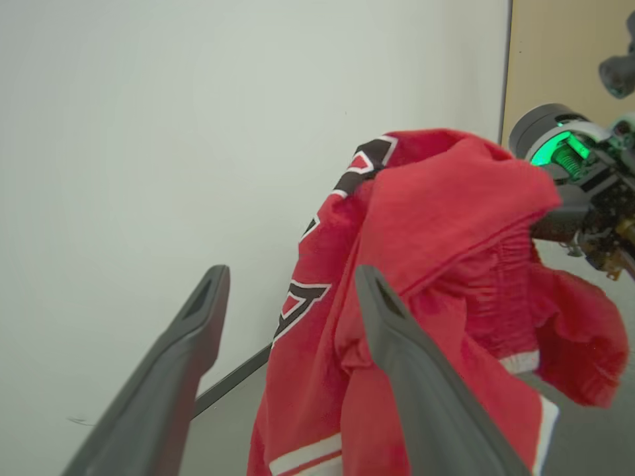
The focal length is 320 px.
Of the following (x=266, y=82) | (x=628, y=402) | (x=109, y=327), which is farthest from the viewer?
(x=266, y=82)

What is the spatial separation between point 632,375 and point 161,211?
0.811 m

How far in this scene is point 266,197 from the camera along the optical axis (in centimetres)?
84.6

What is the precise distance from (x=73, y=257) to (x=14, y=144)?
0.208 m

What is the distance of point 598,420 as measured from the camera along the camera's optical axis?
408 mm

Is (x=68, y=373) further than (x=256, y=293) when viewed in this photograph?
No

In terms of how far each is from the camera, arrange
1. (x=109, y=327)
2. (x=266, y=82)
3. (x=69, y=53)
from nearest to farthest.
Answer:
(x=69, y=53) → (x=109, y=327) → (x=266, y=82)

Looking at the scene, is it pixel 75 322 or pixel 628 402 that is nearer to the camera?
pixel 628 402

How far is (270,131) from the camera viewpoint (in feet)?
2.686

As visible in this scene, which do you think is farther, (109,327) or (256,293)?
(256,293)

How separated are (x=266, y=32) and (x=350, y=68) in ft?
1.021

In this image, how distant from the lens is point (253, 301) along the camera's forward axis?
0.872 metres

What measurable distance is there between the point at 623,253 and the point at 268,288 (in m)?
0.812

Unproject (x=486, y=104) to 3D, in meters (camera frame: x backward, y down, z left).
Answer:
(-1.739, -0.698, -0.881)

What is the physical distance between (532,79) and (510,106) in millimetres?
157

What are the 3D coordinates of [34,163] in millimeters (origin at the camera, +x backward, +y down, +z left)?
(-500, -126, 473)

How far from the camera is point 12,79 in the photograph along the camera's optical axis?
46.0 centimetres

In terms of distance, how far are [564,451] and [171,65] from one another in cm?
91.9

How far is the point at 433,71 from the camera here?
130.8cm

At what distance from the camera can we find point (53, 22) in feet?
1.575

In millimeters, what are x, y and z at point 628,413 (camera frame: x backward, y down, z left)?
(-392, 220, -390)

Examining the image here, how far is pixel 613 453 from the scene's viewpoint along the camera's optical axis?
398mm

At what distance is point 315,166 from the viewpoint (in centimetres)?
94.7
